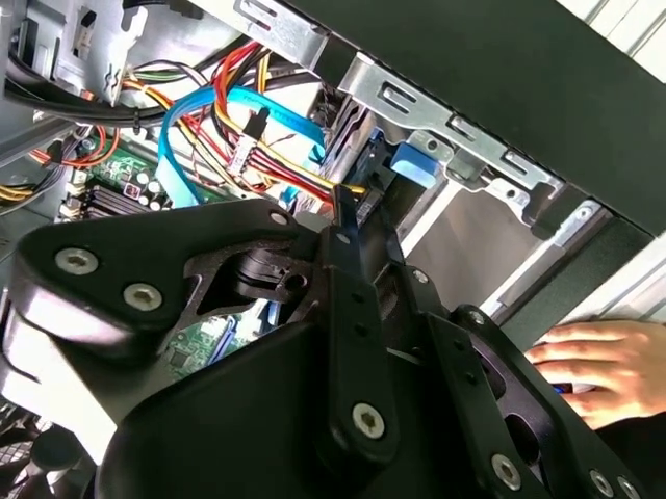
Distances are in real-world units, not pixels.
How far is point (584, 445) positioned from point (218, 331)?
340 millimetres

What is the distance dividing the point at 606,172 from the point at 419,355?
90 mm

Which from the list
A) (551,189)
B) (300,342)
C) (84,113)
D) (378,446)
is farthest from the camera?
(84,113)

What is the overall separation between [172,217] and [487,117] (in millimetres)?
94

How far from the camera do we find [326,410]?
0.213 feet

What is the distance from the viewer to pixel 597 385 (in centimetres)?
37.1

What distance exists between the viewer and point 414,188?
0.157 metres

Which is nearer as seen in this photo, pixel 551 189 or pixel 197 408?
pixel 197 408

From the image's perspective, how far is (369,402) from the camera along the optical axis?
0.068 m

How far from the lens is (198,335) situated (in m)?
0.389

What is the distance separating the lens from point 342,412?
0.064 meters

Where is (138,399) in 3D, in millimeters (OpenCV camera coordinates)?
(-31, 25, 66)

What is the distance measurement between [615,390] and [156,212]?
423mm

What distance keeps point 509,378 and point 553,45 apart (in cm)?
9.1

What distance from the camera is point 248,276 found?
4.31 inches

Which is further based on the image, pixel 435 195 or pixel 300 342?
pixel 435 195

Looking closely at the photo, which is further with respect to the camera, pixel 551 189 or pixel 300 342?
pixel 551 189

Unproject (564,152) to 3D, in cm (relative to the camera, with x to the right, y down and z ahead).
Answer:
(7.3, -3.0, 12.8)

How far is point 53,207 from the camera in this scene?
1.085 ft

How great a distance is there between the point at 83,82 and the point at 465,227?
0.236 metres

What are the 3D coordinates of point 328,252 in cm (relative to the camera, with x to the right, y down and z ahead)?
(-0.1, 0.1, 10.7)

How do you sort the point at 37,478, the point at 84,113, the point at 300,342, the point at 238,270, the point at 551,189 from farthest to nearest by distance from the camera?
the point at 37,478
the point at 84,113
the point at 551,189
the point at 238,270
the point at 300,342

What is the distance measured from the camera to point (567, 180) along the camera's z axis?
0.438ft
